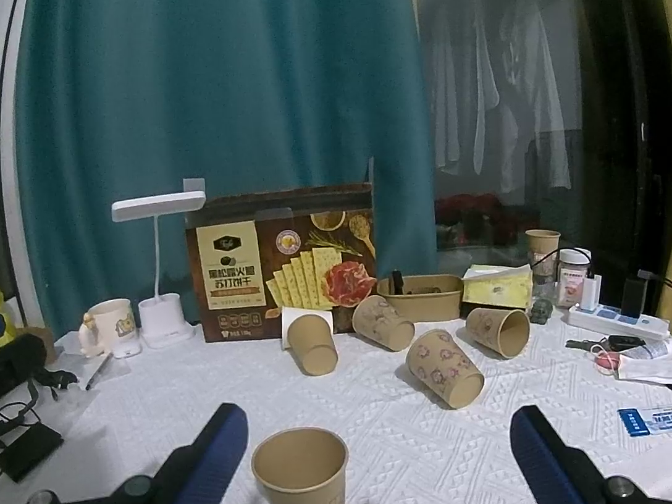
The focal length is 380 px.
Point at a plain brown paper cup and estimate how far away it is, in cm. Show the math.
Position in the image: (378, 322)
Opposite edges: (370, 339), (396, 310)
Span in pixels = √((396 - 370)² + (339 - 310)²) = 39 px
Real span ≈ 6.2 cm
Depth = focal length × real span / span in pixels = 380 × 6.2 / 39 = 60.4 cm
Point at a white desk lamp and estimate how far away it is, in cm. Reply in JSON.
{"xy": [162, 322], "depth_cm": 66.0}
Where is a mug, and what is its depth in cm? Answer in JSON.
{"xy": [108, 328], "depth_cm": 59.6}
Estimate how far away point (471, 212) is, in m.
1.170
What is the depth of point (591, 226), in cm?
116.7
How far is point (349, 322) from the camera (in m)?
0.672
